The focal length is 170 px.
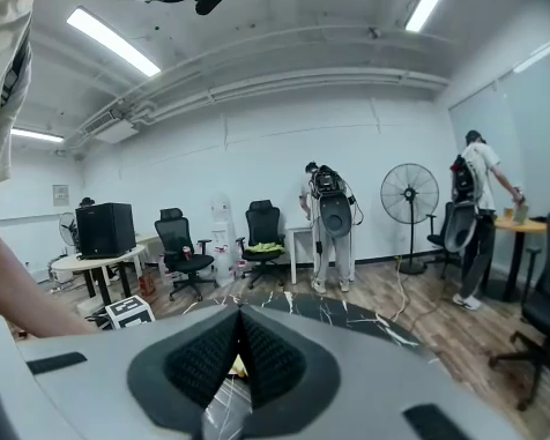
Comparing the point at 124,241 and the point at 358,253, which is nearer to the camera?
the point at 124,241

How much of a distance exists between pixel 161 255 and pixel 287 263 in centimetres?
187.8

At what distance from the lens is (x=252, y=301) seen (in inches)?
21.88

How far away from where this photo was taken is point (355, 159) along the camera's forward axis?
2.49 meters

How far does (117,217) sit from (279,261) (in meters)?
2.19

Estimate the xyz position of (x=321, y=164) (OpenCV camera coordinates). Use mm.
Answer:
(695, -802, 2527)

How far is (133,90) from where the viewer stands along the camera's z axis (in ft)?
5.20

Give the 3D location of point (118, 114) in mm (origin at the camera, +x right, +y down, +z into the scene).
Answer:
(-2560, -1857, 1974)

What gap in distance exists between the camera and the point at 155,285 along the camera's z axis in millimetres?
2088

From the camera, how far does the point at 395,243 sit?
2541 millimetres

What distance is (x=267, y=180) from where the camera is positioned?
2594 mm

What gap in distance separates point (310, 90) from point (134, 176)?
11.785 feet

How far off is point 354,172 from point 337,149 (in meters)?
0.41

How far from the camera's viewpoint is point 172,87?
2029 millimetres

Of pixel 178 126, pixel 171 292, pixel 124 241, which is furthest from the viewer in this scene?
pixel 178 126

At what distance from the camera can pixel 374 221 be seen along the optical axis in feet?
8.33

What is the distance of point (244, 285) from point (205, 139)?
7.856ft

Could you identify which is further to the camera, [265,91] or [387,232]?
[387,232]

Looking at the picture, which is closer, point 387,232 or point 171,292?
point 171,292

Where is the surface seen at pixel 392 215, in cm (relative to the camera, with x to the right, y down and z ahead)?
(156.9, -6.4, 221.0)

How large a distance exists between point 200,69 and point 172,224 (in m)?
2.38

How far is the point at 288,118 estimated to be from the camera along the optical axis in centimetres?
250.6

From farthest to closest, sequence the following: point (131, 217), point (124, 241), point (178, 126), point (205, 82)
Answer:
point (178, 126) → point (205, 82) → point (131, 217) → point (124, 241)
